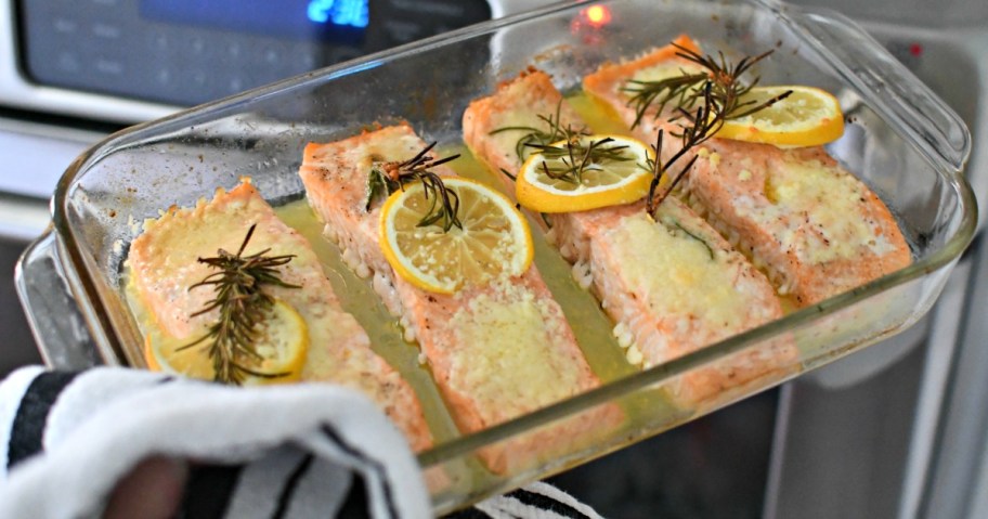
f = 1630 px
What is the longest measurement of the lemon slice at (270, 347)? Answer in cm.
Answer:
approx. 5.3 centimetres
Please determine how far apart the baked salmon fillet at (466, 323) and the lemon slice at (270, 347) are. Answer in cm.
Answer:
approx. 7.1 centimetres
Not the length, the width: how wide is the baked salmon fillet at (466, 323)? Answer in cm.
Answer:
approx. 5.1 centimetres
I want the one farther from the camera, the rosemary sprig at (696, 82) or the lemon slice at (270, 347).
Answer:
the rosemary sprig
